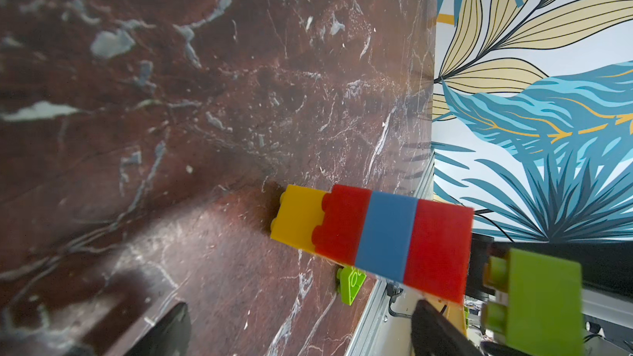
Prompt: If this scene were split into depth-ordered layers for compositing, would the layer for the red toy block at [436, 270] sit above the layer for the small yellow plastic brick at [300, 215]?
Response: yes

Prompt: If a point cloud filter discards everything beyond a cutoff distance, which of the small yellow plastic brick at [300, 215] or the red toy block at [436, 270] could survive while the other is cut?
Response: the red toy block

Prompt: Someone told to hand over the left one of the marble and the red toy block at [436, 270], as seen in this photo, gives the marble. Was that wrong?
Response: no

Prompt: In a horizontally flipped print of this photo, which half, left or right, should you tell a friend to check for the marble?
Response: right

Prompt: If you packed items into a bag while scanning the picture left to right, would the red toy block at [436, 270] go in after the small yellow plastic brick at [300, 215]?
Response: yes

Prompt: Picture a shutter sliding down over the image from the top. Which gets covered first: the red toy block at [436, 270] or the marble?
Response: the marble

